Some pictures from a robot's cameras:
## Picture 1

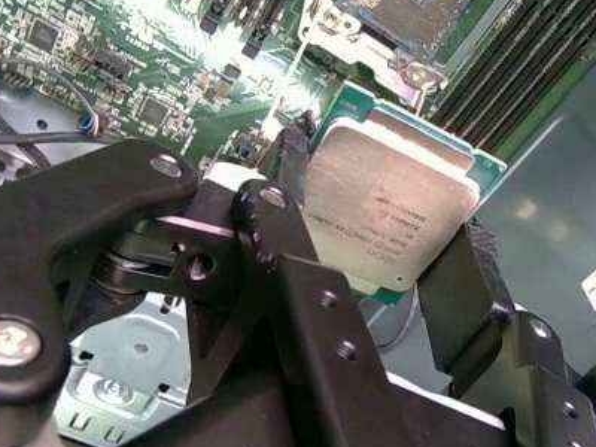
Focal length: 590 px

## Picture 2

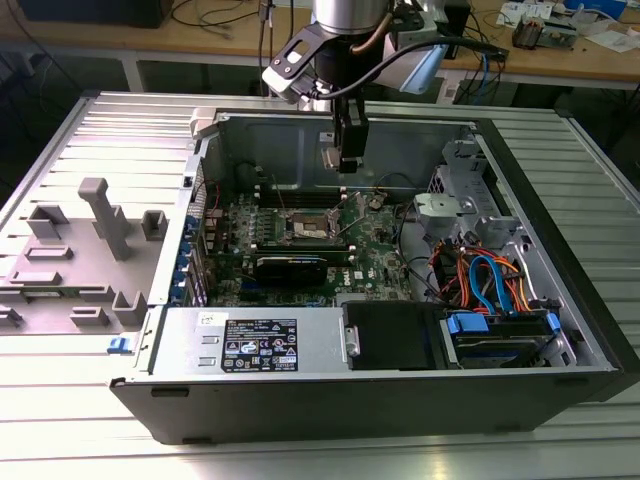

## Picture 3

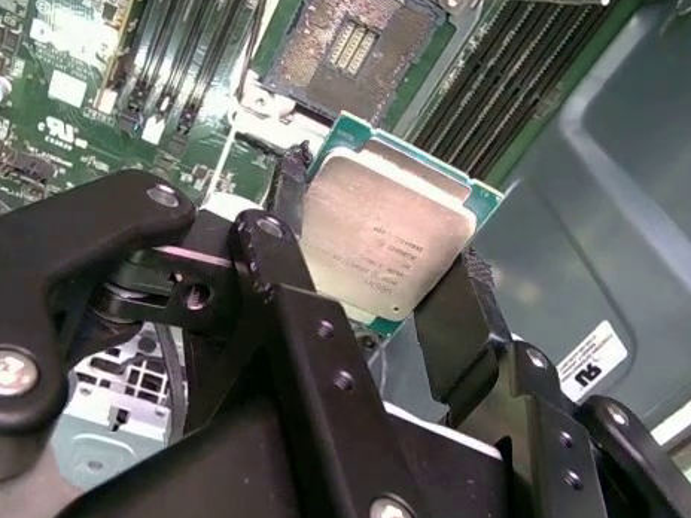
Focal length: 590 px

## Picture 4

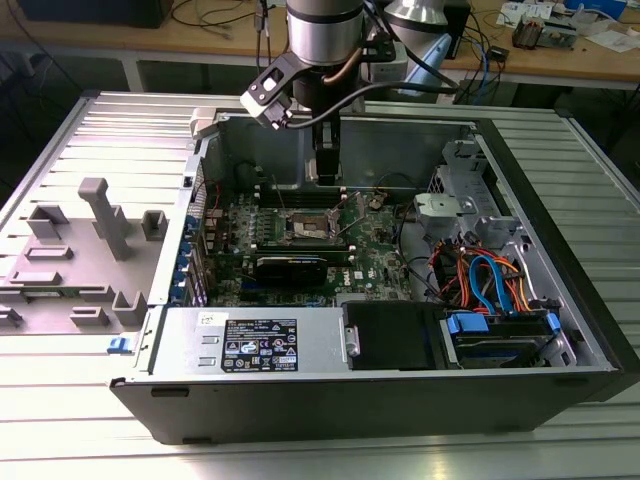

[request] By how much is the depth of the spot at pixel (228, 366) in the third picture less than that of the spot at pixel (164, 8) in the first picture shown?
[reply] 17.0 cm
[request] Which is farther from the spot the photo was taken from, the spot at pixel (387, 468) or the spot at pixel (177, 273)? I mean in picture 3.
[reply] the spot at pixel (177, 273)
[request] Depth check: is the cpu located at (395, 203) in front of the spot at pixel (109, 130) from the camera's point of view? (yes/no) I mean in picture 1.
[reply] yes
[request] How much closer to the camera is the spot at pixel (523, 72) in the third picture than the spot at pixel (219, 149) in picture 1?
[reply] 6.5 cm
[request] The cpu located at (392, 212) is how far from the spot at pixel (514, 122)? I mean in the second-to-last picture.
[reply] 13.5 cm
